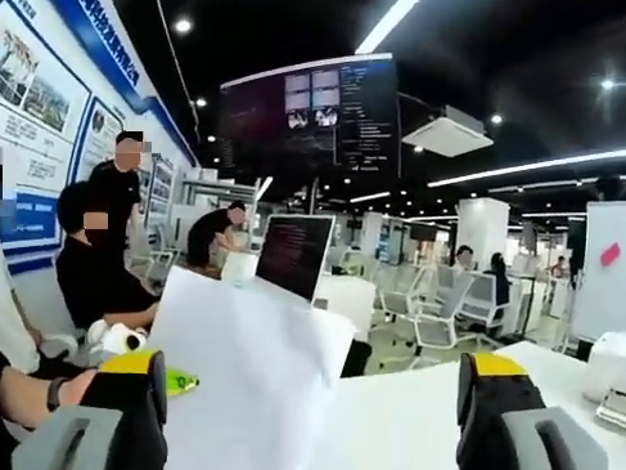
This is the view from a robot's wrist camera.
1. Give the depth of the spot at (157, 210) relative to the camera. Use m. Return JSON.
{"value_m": 3.32}
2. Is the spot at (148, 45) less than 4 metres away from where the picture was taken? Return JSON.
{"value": true}
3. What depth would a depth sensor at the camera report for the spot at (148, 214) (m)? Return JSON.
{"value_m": 2.95}
